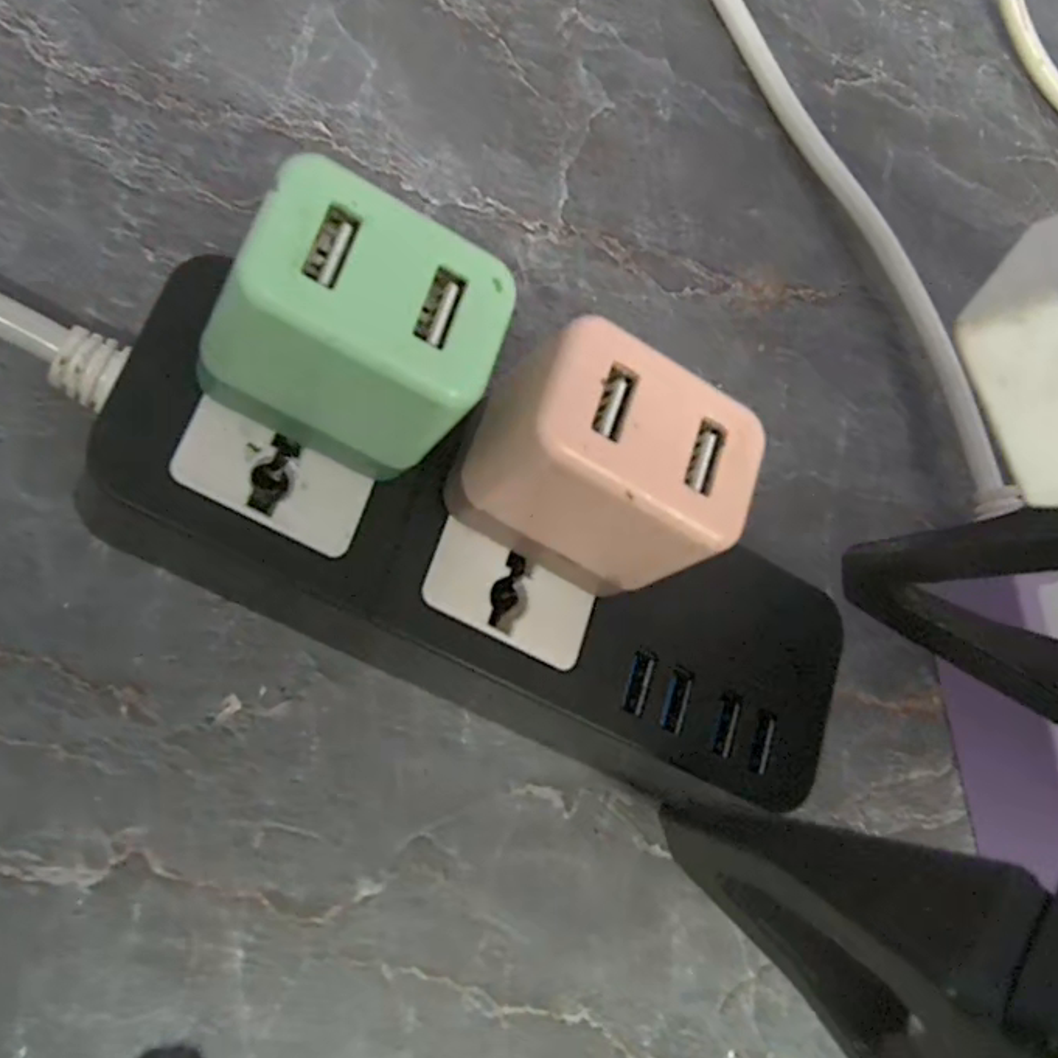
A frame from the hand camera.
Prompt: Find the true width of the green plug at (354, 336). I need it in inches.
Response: Just about 1.6 in.

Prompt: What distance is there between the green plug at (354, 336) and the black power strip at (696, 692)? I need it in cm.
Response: About 10.6 cm apart.

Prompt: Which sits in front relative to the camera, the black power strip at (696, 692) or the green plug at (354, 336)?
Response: It's the green plug.

